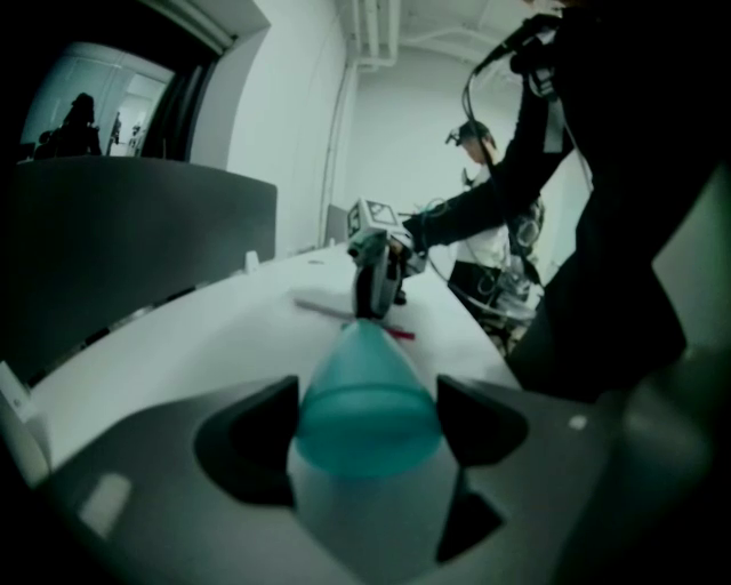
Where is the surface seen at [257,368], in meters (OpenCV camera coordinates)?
(-0.117, 0.081, 0.158)

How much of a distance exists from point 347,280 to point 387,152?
1.618 m

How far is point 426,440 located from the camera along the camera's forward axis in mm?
61

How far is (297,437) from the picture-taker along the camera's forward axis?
6.3cm

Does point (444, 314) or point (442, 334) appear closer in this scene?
point (442, 334)

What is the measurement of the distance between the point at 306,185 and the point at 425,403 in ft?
4.243

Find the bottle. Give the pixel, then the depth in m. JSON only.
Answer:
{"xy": [367, 410], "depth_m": 0.058}

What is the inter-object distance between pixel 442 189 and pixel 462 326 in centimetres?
165.3

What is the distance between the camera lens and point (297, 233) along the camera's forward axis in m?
1.038

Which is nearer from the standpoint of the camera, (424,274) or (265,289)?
(265,289)

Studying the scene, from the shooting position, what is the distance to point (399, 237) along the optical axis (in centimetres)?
25.3

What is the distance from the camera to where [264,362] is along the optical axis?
0.167 m

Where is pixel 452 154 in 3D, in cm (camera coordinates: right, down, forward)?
(83.4, -134.3, 130.0)

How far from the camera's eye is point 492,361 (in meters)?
0.216

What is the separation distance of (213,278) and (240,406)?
400 millimetres

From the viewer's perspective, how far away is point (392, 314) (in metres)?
0.320

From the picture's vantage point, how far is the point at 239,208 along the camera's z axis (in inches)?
12.93

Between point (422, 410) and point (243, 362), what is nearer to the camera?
point (422, 410)
